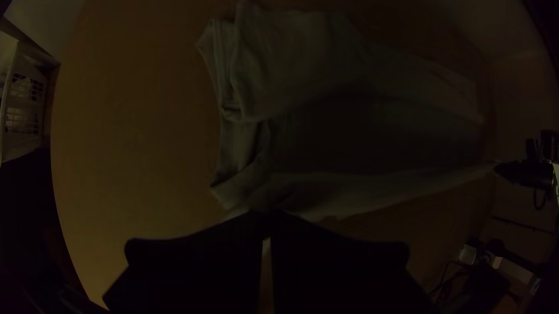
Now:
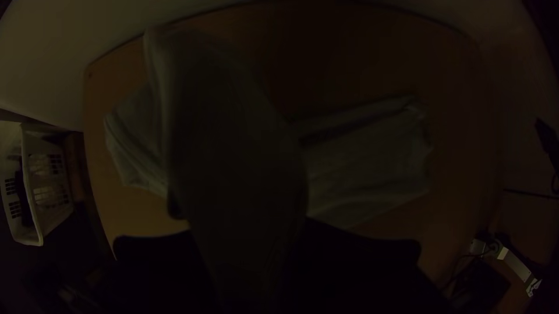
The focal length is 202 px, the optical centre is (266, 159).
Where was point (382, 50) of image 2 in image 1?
[386, 12]
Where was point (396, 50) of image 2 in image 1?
[400, 18]
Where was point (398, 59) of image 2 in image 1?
[401, 25]
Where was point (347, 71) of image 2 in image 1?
[348, 13]
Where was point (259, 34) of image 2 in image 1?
out of view
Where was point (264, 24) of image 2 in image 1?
out of view
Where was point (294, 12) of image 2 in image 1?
out of view
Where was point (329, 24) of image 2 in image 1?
out of view
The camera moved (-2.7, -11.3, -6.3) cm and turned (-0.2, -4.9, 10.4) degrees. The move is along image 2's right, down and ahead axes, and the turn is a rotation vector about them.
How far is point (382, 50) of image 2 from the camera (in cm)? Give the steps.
In image 1: (386, 12)
Lens distortion: too large to triangulate
Depth by eye ≈ 30.2 cm
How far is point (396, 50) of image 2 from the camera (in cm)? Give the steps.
In image 1: (400, 18)
Lens distortion: too large to triangulate
Depth by eye ≈ 30.4 cm
